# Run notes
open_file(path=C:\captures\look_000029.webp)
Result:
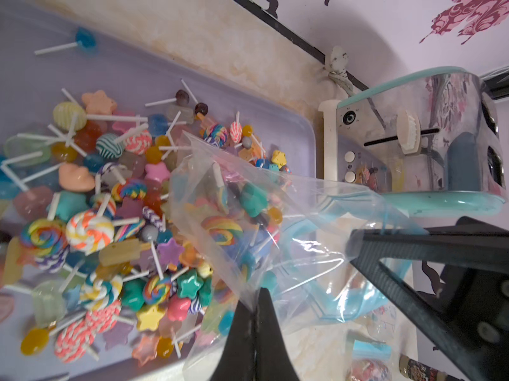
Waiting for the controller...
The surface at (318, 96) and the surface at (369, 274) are 33 cm apart.
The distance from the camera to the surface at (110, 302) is 16 cm.
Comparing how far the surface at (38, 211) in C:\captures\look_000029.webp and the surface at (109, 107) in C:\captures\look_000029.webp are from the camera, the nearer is the surface at (38, 211) in C:\captures\look_000029.webp.
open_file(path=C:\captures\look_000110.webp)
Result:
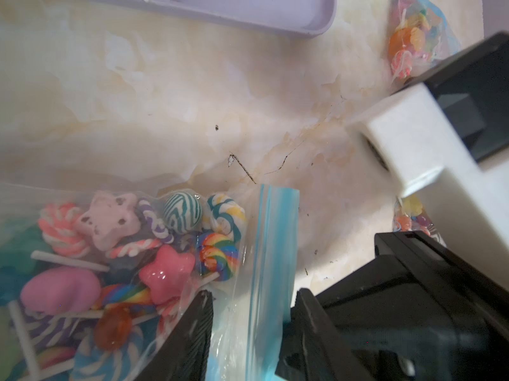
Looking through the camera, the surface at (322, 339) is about 7 cm away.
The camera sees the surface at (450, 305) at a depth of 8 cm.
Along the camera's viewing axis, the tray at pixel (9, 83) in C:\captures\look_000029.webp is 14 cm out.
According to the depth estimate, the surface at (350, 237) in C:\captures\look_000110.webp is 20 cm from the camera.
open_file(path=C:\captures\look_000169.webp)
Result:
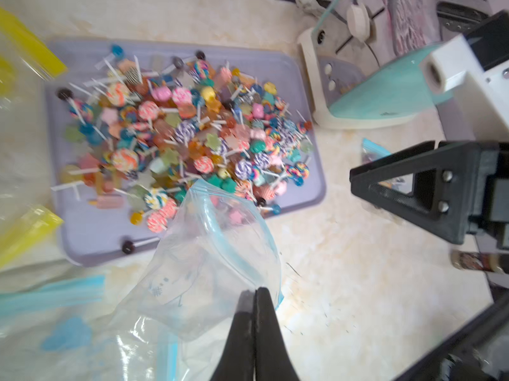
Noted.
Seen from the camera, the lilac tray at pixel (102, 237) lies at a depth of 25 cm.
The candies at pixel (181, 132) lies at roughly 27 cm from the camera.
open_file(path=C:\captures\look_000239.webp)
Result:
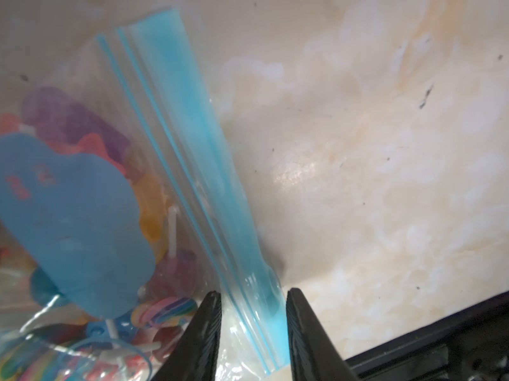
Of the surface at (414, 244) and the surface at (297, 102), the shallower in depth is the surface at (297, 102).
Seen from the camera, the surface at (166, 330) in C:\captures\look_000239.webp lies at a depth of 10 cm.
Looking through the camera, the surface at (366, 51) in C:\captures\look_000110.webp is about 21 cm away.
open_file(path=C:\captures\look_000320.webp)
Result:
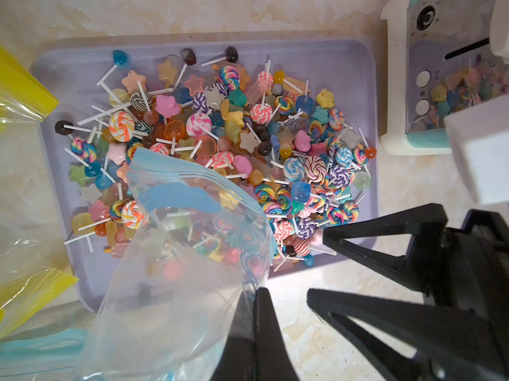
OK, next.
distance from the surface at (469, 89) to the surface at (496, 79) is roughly 2 cm
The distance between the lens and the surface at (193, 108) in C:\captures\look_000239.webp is 7 cm.
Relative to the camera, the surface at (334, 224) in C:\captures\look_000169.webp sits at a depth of 38 cm.
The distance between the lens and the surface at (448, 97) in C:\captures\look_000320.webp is 22 cm.
